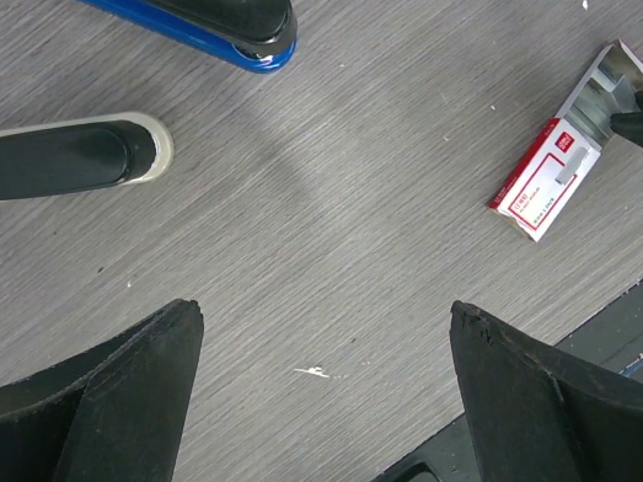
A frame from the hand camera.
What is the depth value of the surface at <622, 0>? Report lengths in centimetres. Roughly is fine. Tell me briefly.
The estimated depth of the surface at <622, 0> from the camera is 29 cm.
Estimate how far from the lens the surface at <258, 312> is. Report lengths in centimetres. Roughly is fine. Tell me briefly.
Seen from the camera, the surface at <258, 312> lies at a depth of 30 cm.
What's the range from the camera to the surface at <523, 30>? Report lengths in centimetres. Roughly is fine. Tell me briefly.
The camera sees the surface at <523, 30> at a depth of 28 cm.
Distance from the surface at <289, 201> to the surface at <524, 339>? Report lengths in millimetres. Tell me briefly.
The 3D distance between the surface at <524, 339> and the surface at <289, 201> comes to 193 mm.
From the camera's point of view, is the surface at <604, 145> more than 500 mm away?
No
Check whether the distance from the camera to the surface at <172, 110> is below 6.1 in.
No
